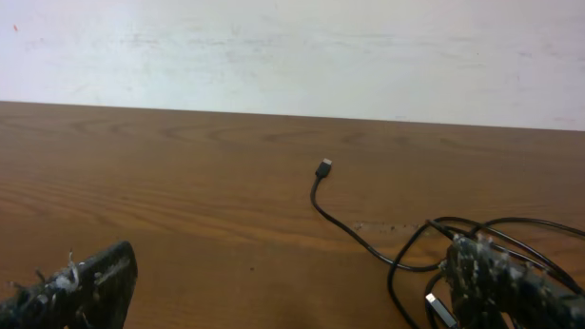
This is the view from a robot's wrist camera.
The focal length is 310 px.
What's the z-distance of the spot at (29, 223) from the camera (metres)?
0.357
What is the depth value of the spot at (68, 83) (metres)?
0.657
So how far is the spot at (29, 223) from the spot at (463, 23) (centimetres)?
66.9
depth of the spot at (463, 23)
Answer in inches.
19.3
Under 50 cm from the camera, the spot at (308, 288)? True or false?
true
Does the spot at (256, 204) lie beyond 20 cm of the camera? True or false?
true
